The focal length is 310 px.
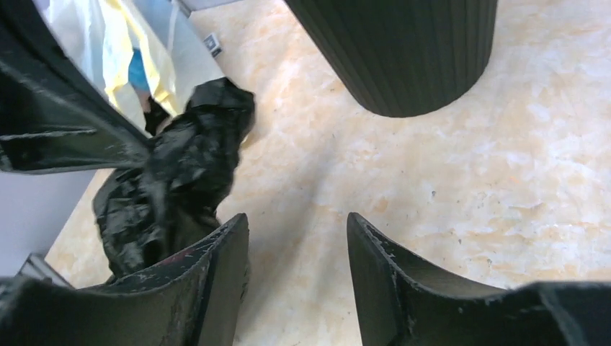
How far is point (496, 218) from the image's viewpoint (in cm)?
29.5

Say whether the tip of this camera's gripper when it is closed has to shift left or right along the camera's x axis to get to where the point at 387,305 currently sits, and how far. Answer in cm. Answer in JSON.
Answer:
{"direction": "right", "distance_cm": 2.3}

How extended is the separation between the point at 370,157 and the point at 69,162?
30.2 cm

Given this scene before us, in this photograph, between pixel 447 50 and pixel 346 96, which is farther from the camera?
pixel 346 96

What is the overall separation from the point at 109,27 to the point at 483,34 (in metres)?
0.504

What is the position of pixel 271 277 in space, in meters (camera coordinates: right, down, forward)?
(-0.042, 0.126, 0.382)

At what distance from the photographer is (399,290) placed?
0.226 feet

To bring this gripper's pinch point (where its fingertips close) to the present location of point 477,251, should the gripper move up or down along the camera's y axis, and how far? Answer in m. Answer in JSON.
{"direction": "down", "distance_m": 0.051}

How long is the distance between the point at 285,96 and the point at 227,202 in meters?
0.194

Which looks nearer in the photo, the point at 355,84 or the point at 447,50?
the point at 447,50

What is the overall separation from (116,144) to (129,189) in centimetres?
2.9

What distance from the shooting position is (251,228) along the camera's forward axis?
0.429 metres

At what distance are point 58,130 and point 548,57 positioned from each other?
1.478 feet

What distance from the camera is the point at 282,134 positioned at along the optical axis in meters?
0.478

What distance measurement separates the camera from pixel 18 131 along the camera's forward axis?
0.176 meters

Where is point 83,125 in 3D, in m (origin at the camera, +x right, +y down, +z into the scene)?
(-0.126, -0.028, 0.175)

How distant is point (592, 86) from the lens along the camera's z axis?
0.996 feet

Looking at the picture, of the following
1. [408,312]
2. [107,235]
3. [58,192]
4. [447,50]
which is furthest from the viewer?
[58,192]

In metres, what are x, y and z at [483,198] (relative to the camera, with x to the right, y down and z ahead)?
(0.176, 0.023, 0.308)

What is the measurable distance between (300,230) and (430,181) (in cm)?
16.5

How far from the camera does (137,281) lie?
6.9 cm

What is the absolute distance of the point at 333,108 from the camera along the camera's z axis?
1.486 feet

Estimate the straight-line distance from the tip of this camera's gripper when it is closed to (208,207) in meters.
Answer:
0.068

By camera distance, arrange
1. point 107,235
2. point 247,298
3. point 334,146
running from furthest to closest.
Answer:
point 334,146
point 247,298
point 107,235

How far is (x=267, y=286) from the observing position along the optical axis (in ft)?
1.245

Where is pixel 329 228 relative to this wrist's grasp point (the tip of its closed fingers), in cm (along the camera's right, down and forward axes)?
(3.2, 4.3, 22.5)

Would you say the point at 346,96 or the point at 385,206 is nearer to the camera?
the point at 385,206
